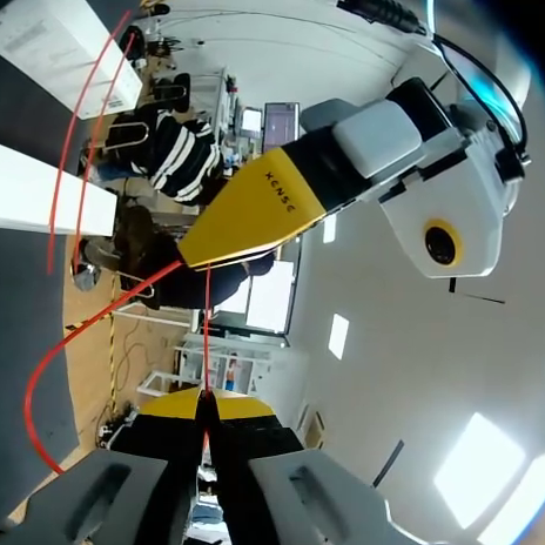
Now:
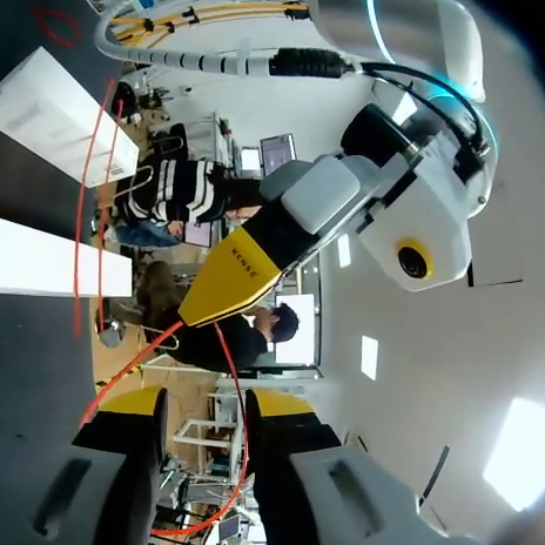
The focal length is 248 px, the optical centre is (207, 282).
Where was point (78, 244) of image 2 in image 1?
[61, 174]
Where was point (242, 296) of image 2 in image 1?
[266, 237]
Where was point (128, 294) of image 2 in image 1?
[109, 233]
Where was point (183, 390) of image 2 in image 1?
[151, 340]
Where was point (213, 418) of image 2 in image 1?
[177, 372]
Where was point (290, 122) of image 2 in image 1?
[300, 92]
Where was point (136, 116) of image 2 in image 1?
[142, 61]
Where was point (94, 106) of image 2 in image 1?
[103, 33]
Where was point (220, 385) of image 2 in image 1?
[187, 340]
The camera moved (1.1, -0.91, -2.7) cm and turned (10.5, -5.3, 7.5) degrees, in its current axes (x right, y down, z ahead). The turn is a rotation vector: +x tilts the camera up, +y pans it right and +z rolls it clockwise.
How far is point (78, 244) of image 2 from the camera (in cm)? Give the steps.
In image 1: (61, 174)
Lens distortion: too large to triangulate
Depth by eye ≈ 26.6 cm
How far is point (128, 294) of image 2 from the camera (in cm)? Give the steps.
In image 1: (109, 233)
Lens distortion: too large to triangulate
Depth by eye ≈ 37.6 cm
